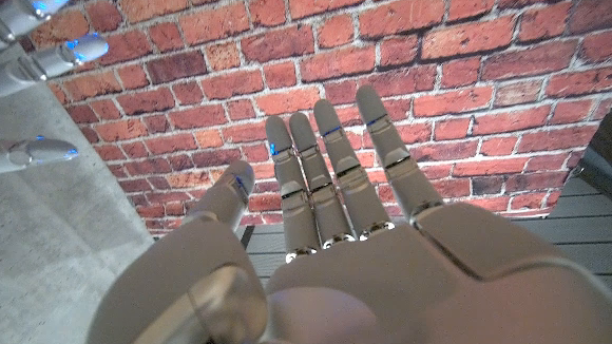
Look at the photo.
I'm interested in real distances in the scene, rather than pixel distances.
point (379,54) → point (223,24) length - 392 mm
point (382,97) depth from viewpoint - 647 mm
point (379,54) depth (from camera) - 592 mm
depth at point (37,330) - 694 mm
depth of point (387,75) - 613 mm
camera-to-point (236,148) distance - 776 mm
spatial distance point (37,330) to point (387,75) - 1243 mm
